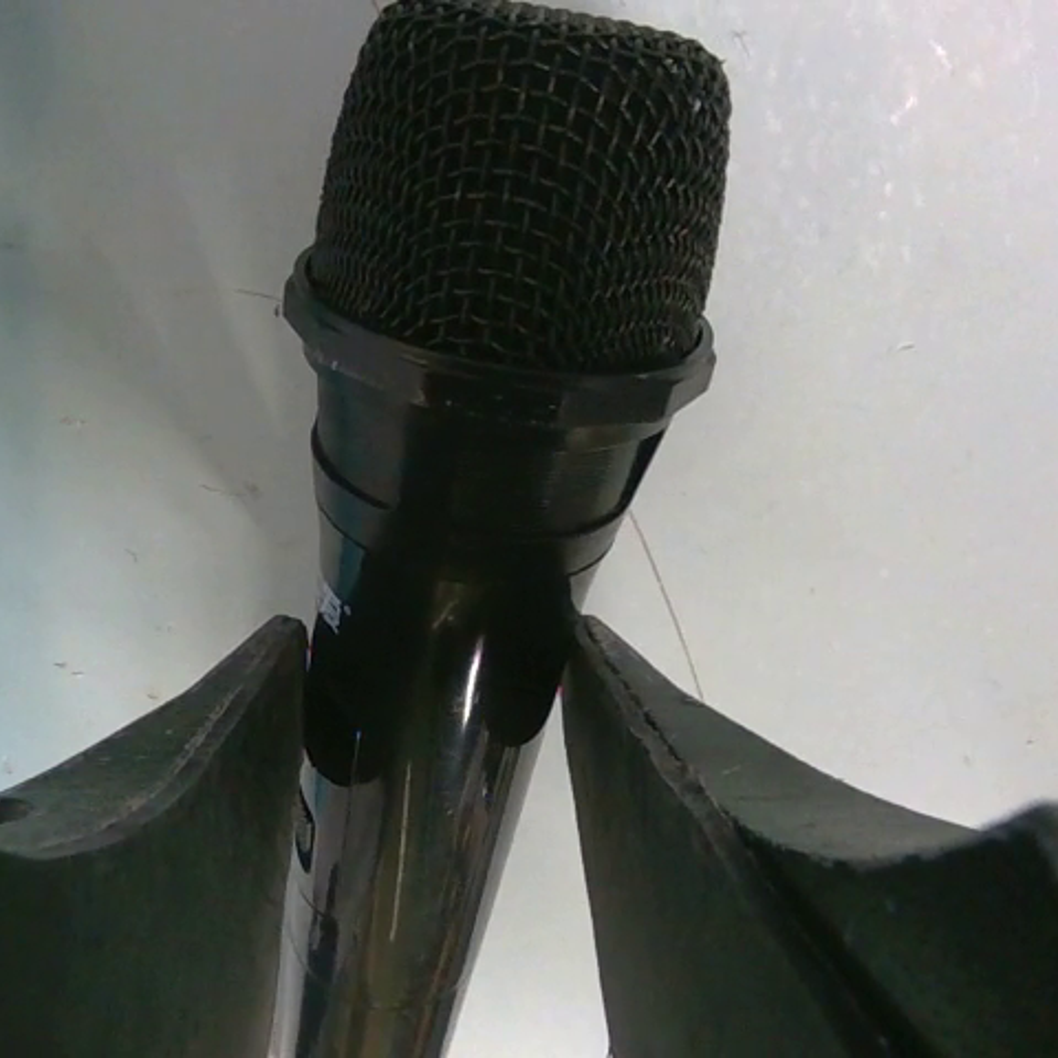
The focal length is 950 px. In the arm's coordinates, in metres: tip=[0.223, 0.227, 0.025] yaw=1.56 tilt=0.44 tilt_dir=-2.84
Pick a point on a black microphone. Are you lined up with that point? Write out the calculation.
Black microphone: pixel (499, 285)
Going straight down, the gripper lands at: (436, 641)
Error right in the picture ≈ 0.010 m
Error up in the picture ≈ 0.062 m
Picture right, in the arm's axes = (cos(yaw), sin(yaw)) = (cos(1.56), sin(1.56)) = (0.011, 1.000)
Picture up, in the arm's axes = (-sin(yaw), cos(yaw)) = (-1.000, 0.011)
Move = error right * picture right + error up * picture up = 0.010 * (0.011, 1.000) + 0.062 * (-1.000, 0.011) = (-0.062, 0.011) m
Goal = tip + move = (0.223, 0.227) + (-0.062, 0.011) = (0.161, 0.238) m
Length of the move = sqrt((-0.062)^2 + 0.011^2) = 0.063 m
Lined up (within 0.02 m)? 0.063 >= 0.02, so no
